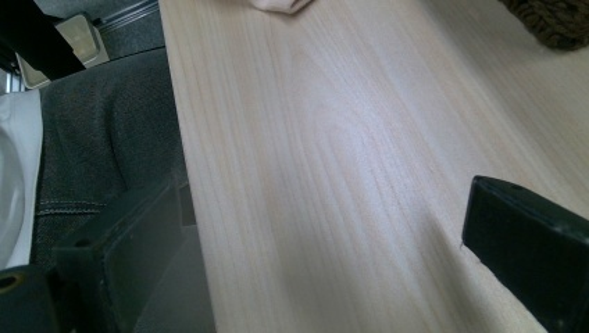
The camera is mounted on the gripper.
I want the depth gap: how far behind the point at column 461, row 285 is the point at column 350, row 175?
2.3 centimetres.
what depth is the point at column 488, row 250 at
8.2 centimetres.
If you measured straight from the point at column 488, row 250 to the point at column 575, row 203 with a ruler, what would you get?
6.0 centimetres.
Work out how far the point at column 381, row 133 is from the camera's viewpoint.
13.6 centimetres.
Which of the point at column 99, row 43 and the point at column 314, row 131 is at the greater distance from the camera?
The point at column 99, row 43.
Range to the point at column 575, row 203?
11.2 centimetres.
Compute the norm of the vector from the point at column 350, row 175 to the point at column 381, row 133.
2.4 centimetres.
